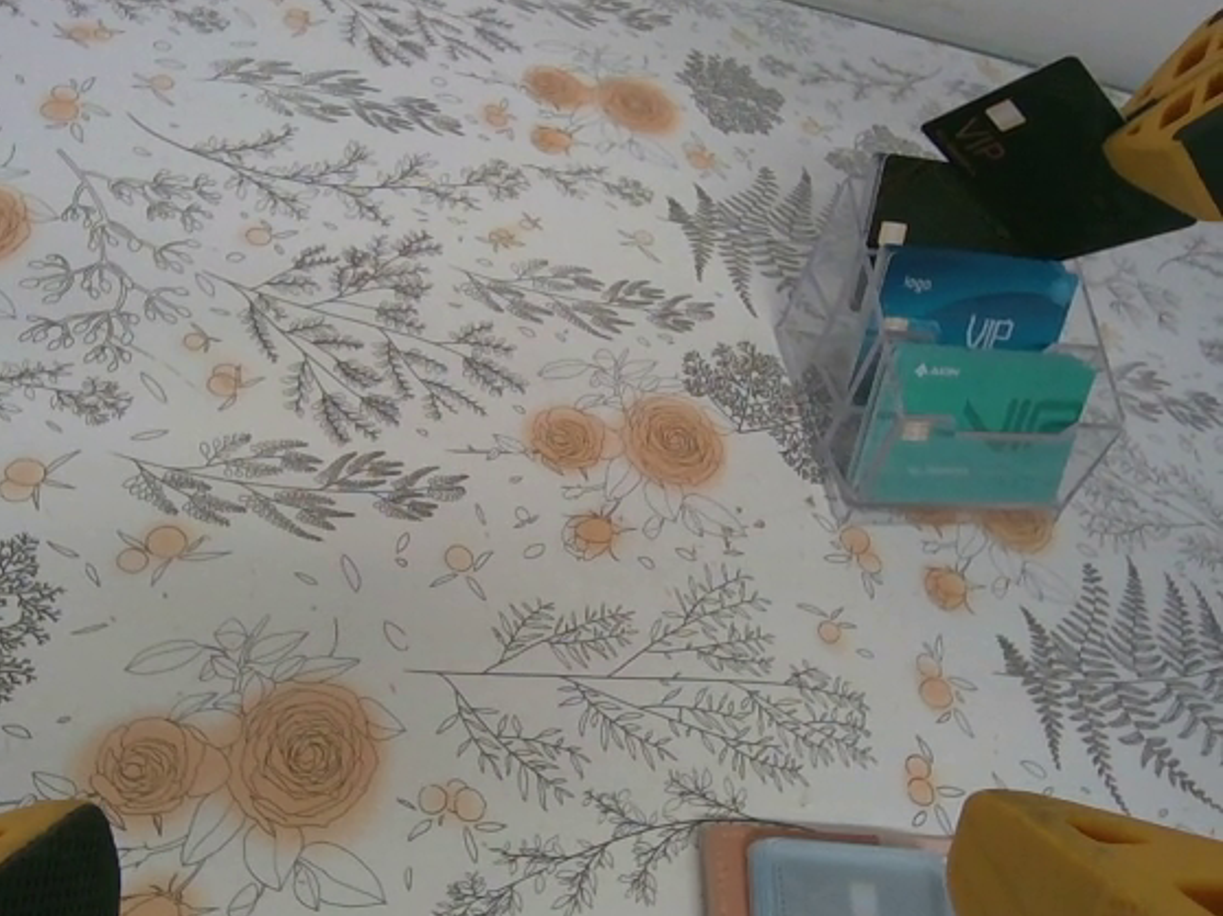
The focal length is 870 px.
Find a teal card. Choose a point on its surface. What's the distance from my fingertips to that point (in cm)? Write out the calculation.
Where the fingertips would meet: at (530, 841), depth: about 9.3 cm
Teal card: at (928, 452), depth: about 31.8 cm
Ahead = object depth - fingertip depth = 31.8 - 9.3 = 22.5 cm
Right of the fingertips: about 15.2 cm
Down from the fingertips: about -6.0 cm
Total distance = sqrt(ahead^2 + right^2 + down^2) = sqrt(22.5^2 + 15.2^2 + (-6.0)^2) = 27.8 cm
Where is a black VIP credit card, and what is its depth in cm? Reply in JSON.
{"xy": [1026, 145], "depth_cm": 29.0}
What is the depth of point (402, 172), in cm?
35.8
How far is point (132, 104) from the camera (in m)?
0.340
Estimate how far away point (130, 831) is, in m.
0.223
